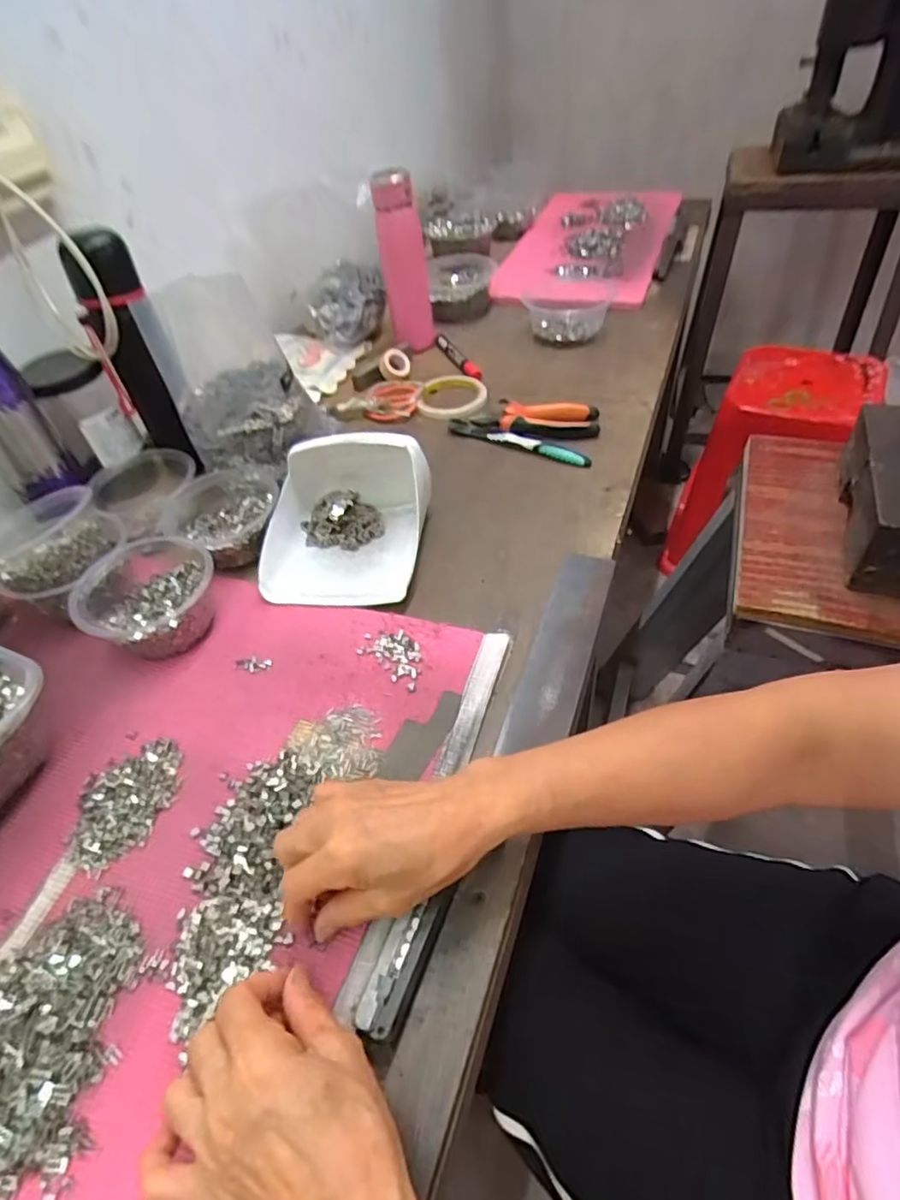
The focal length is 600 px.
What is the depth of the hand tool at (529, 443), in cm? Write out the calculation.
Opposite edges: (450, 423), (592, 461)
True size across the view ≈ 17.4 cm
Size in pixels = √((592 − 450)² + (461 − 423)²) = 147 px
Distance from the camera = focal length × true size / size in pixels = 600 × 17.4 / 147 = 71.0 cm
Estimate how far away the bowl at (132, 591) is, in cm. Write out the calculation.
Opposite edges: (68, 598), (213, 598)
True size across the view ≈ 13.0 cm
Size in pixels = 213 − 68 = 145 px
Distance from the camera = focal length × true size / size in pixels = 600 × 13.0 / 145 = 53.8 cm
